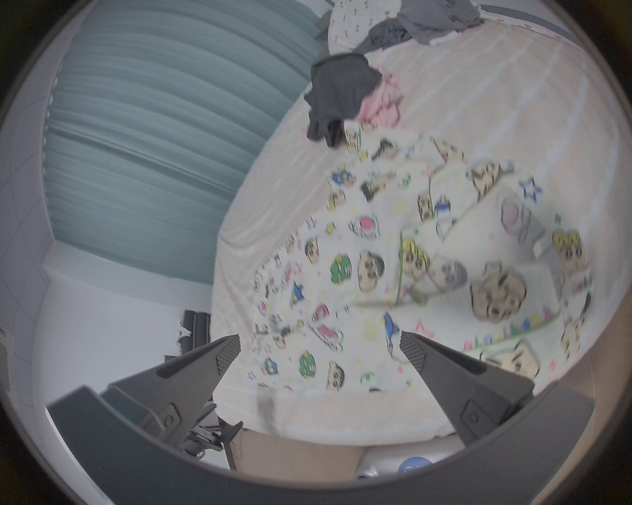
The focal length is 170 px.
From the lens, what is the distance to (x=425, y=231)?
0.179m

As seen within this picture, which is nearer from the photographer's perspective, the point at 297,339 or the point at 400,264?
the point at 400,264

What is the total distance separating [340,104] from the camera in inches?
10.90

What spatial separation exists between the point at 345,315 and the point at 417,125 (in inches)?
12.78

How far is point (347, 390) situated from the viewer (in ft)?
0.625

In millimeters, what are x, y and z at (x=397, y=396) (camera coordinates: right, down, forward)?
(95, 167, 149)

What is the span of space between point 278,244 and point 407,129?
0.392 meters

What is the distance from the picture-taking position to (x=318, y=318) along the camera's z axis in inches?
11.10

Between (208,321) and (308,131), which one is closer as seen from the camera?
(308,131)

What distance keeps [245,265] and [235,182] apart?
3.921 feet

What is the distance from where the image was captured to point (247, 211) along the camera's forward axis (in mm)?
844

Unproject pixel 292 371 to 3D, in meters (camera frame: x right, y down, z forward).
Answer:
(-0.043, 0.223, 0.279)

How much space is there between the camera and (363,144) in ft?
0.923

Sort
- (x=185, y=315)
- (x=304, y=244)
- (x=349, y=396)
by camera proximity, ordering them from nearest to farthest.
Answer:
(x=349, y=396), (x=304, y=244), (x=185, y=315)

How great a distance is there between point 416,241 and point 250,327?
48.2 centimetres

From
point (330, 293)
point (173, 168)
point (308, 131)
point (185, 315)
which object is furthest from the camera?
point (185, 315)

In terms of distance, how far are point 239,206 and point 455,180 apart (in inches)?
44.59

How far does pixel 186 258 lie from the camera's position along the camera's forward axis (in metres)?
1.877

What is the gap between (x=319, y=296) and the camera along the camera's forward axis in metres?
0.296

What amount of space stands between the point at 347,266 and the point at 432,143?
0.212 m

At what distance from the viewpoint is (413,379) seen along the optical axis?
0.135m

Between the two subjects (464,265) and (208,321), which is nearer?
(464,265)

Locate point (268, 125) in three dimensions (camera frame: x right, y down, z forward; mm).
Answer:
(-390, -1052, 1181)
